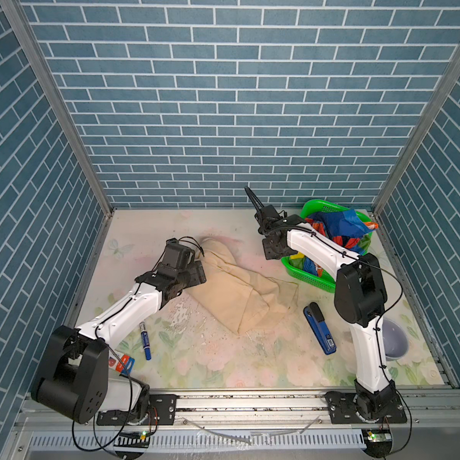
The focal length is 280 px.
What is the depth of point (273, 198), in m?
1.243
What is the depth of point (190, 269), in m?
0.805
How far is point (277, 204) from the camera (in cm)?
127.6
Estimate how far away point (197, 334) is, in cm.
89.1
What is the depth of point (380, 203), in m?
1.245
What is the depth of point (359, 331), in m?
0.591
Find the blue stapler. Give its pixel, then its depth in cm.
(314, 315), 88.0 cm
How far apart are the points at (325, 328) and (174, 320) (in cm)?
47.4
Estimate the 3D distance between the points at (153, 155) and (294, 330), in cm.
79.9
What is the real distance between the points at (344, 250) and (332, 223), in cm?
35.1
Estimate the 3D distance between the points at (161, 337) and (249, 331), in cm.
27.4
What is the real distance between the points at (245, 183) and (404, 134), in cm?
60.7
